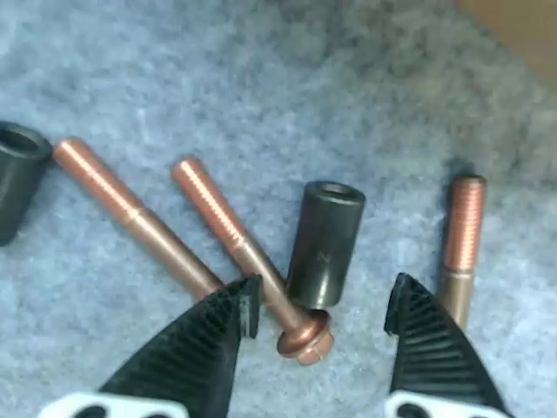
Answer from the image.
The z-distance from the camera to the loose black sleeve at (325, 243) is 0.11 m.
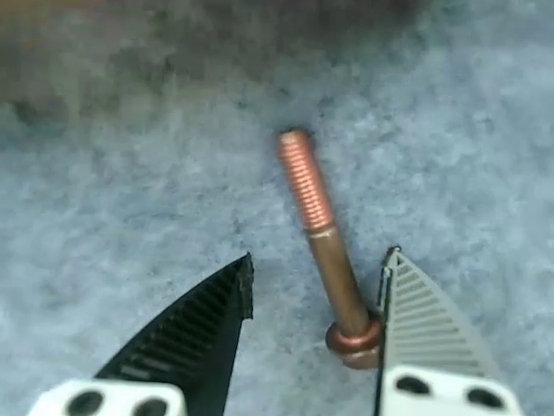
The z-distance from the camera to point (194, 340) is 0.09 m.
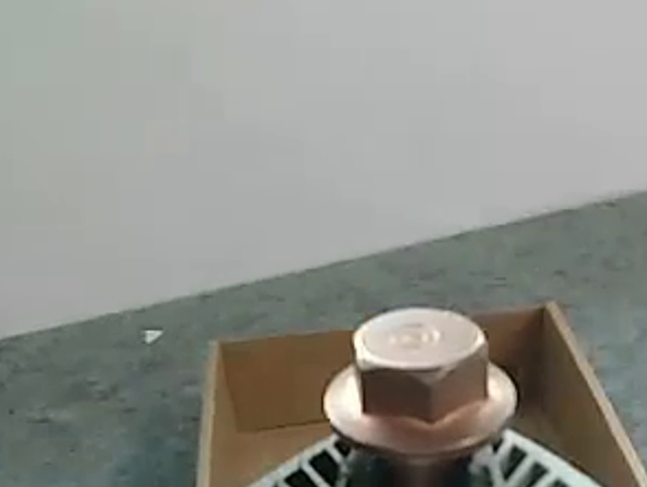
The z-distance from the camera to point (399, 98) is 0.53 m.
